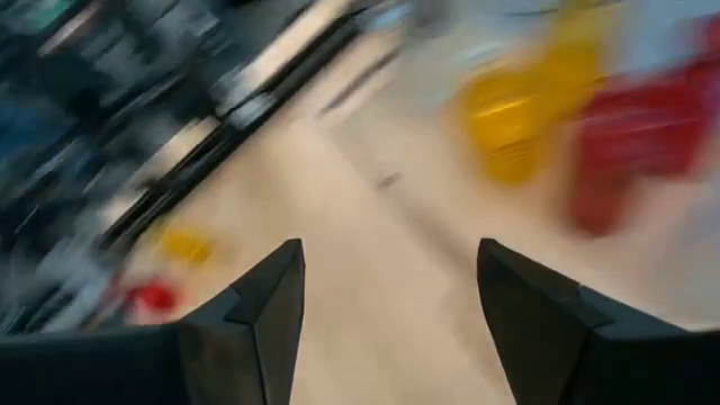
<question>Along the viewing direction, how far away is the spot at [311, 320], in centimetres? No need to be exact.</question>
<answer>50 centimetres</answer>
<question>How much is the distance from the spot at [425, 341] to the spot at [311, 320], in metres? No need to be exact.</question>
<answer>0.16 metres</answer>
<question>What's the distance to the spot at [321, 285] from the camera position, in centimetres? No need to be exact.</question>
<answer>52 centimetres</answer>
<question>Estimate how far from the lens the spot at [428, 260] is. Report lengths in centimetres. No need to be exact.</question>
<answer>47 centimetres</answer>
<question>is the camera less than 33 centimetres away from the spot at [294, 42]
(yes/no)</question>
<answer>no</answer>
